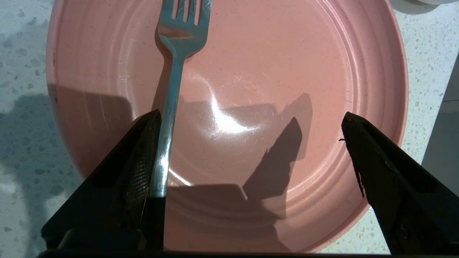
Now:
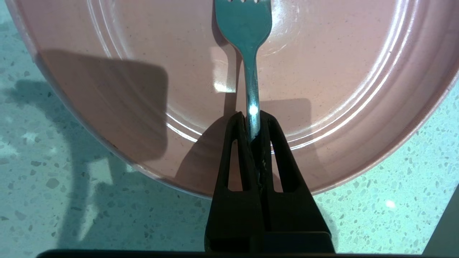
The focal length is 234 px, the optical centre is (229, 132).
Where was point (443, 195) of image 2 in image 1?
hidden
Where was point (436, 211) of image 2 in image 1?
hidden
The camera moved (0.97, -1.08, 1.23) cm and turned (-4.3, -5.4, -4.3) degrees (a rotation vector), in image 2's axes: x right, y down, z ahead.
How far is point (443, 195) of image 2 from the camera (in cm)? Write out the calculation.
In image 1: hidden, so can't triangulate
Estimated depth ≈ 16.6 cm
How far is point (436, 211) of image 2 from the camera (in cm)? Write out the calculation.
In image 1: hidden, so can't triangulate
Estimated depth ≈ 16.6 cm
